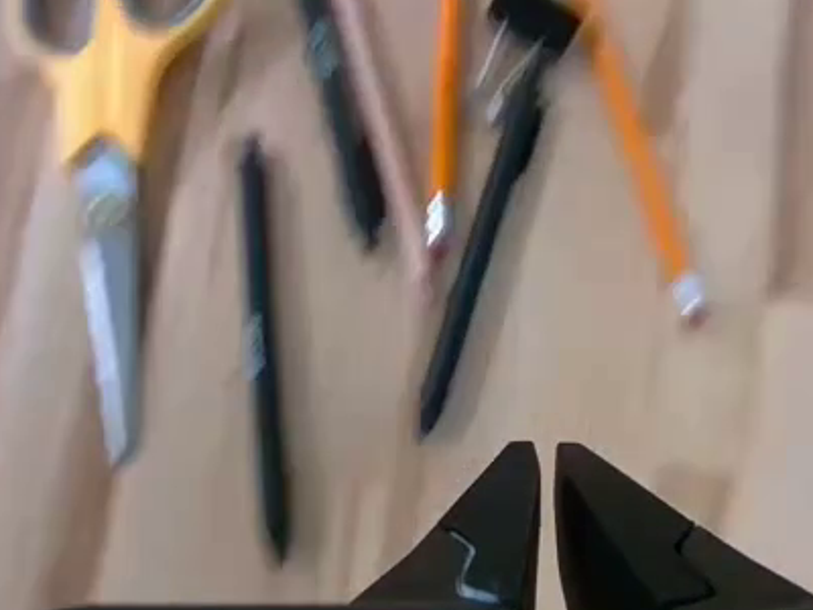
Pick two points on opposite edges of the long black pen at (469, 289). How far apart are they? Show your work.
True span ≈ 15.4 cm
Edges: (425, 434), (543, 53)
Span in the image = √((543 − 425)² + (434 − 53)²) = 399 px
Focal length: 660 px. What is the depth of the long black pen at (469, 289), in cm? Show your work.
Distance = focal length × true span ÷ span in the image = 660 × 15.4 ÷ 399 = 25.5 cm
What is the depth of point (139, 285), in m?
0.22
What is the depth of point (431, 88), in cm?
24.9
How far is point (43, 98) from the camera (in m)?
0.23
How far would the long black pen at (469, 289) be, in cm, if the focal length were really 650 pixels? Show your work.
Distance = focal length × true span ÷ span in the image = 650 × 15.4 ÷ 399 = 25.1 cm
